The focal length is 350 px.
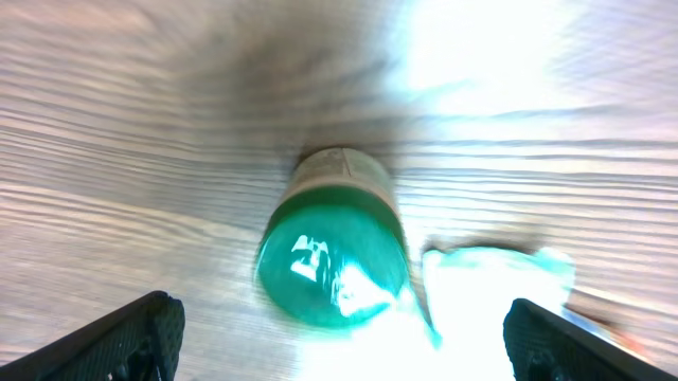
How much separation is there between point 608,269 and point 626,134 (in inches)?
3.70

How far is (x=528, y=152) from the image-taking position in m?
0.204

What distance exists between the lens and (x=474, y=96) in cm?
19.4

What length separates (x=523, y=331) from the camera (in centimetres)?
8.7

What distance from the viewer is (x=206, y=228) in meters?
0.238

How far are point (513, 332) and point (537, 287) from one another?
151 millimetres

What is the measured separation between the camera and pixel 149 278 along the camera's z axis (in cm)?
25.9

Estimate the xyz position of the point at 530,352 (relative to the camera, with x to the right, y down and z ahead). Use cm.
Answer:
(4.7, 4.0, 8.4)

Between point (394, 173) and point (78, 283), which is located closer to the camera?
point (394, 173)

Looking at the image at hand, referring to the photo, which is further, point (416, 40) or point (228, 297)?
point (228, 297)

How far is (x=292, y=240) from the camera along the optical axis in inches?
5.38

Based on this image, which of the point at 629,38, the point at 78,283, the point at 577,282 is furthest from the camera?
the point at 78,283

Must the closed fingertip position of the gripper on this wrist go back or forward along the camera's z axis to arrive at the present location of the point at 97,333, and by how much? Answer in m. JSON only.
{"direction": "back", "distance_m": 0.027}

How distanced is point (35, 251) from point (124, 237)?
0.076m

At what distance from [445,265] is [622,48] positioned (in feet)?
0.511

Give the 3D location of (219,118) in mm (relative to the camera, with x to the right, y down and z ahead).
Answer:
(-73, -44, 208)

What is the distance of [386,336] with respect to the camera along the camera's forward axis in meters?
0.267

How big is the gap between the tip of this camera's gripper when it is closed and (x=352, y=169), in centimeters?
8.9

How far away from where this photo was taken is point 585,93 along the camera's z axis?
189 mm

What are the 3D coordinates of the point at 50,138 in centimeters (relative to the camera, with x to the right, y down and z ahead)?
(-18.7, -3.4, 22.0)

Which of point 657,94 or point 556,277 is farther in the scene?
point 556,277

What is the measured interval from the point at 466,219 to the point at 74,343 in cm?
20.7

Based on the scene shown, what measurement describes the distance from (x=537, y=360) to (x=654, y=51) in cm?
19.1

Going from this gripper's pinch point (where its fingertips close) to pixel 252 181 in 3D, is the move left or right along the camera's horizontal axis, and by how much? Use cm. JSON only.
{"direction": "left", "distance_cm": 5.6}

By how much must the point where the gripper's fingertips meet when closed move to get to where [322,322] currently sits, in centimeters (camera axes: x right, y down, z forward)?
(-0.7, 2.3, 5.3)

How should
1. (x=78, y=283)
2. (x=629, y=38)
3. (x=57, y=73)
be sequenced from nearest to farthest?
(x=629, y=38) → (x=57, y=73) → (x=78, y=283)

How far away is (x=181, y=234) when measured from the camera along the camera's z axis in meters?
0.242
